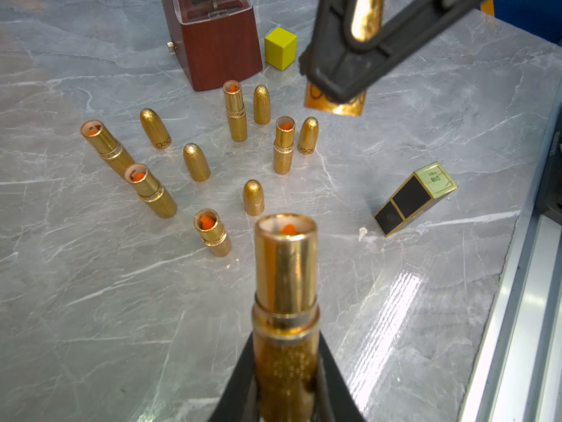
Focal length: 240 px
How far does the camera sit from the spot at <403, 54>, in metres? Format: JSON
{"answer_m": 0.059}
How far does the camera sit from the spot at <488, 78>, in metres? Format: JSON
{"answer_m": 0.325}
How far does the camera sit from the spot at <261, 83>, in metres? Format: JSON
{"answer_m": 0.298}
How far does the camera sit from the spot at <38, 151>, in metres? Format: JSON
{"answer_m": 0.244}
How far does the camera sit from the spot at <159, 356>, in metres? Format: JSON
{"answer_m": 0.180}
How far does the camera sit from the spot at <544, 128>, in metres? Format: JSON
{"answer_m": 0.293}
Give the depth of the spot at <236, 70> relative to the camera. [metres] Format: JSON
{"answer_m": 0.285}
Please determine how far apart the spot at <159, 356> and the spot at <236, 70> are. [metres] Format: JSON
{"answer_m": 0.282}
